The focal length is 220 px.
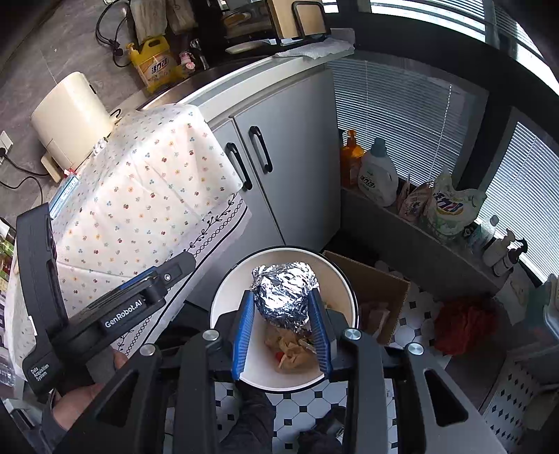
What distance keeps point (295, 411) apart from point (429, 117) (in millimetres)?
1239

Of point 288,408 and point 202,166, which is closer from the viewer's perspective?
point 202,166

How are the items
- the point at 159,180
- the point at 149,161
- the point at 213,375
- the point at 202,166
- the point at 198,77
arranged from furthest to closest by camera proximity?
1. the point at 198,77
2. the point at 202,166
3. the point at 159,180
4. the point at 149,161
5. the point at 213,375

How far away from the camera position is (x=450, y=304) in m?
0.74

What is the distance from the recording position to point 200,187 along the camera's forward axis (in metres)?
0.34

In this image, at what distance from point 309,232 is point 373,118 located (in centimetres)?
48.7

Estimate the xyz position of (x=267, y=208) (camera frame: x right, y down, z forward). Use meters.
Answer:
(-0.031, -0.080, 0.553)

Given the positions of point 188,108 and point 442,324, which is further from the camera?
point 442,324

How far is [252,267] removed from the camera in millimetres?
391

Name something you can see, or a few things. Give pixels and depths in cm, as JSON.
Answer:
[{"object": "counter", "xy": [265, 70], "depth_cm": 31.1}, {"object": "white waste bin", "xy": [223, 296], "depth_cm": 37.1}, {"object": "open cardboard box", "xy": [370, 290], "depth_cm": 65.0}, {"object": "crumpled aluminium foil ball", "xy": [283, 294], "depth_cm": 12.4}]

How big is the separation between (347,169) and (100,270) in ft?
2.64

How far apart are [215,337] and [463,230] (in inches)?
31.73

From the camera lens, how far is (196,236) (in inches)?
15.76

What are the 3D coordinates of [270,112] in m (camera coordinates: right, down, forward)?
(-0.018, -0.260, 0.385)

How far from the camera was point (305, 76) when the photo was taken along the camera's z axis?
1.273 ft

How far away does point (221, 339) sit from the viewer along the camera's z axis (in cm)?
7.6

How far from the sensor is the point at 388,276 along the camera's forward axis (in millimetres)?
550

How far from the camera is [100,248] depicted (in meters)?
0.24
